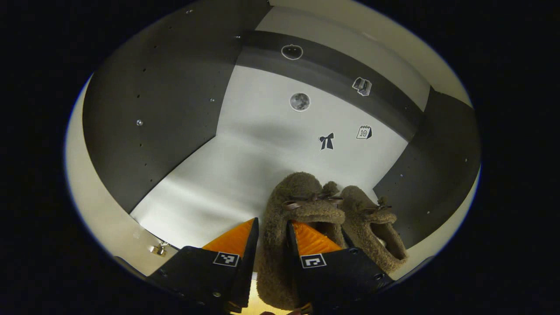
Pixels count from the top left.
The range from the camera to point (x=197, y=177) is 18.8 cm.
distance from point (x=293, y=132) to point (x=353, y=101) is roughly 15.6 cm
Comparing point (x=284, y=111) with point (x=171, y=190), the nearer to the camera is point (x=171, y=190).
The camera sees point (x=354, y=137) at a depth of 29.1 cm.
Point (x=353, y=101) has a depth from the camera of 24.1 cm.
